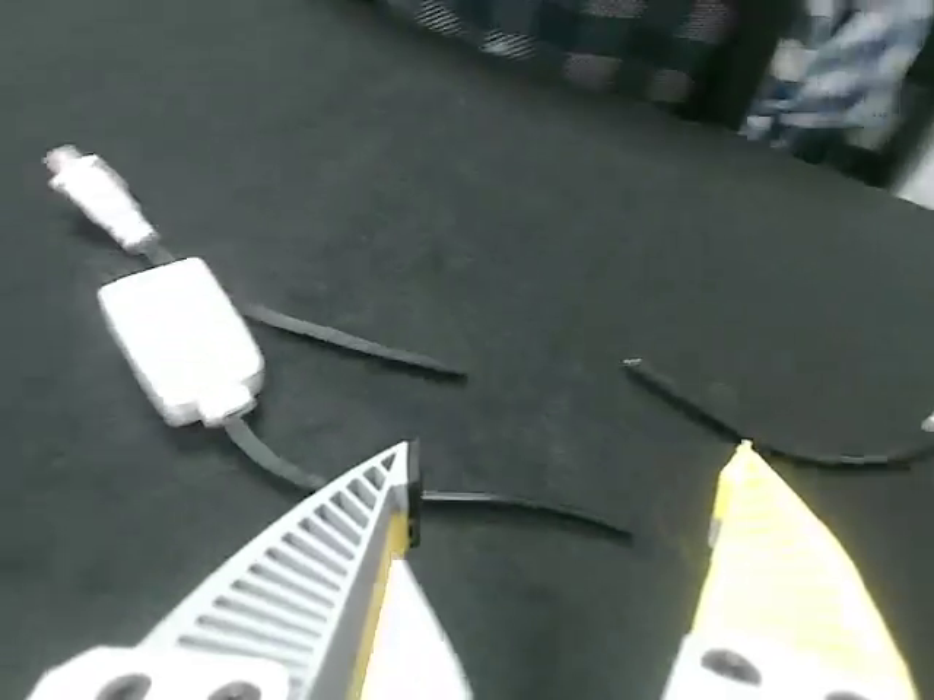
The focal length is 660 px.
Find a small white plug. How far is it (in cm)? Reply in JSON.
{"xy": [97, 188], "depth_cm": 23.7}
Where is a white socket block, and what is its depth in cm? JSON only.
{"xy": [177, 341], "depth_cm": 19.7}
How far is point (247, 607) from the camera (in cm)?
8.8
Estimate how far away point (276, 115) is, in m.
0.29
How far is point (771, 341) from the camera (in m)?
0.26
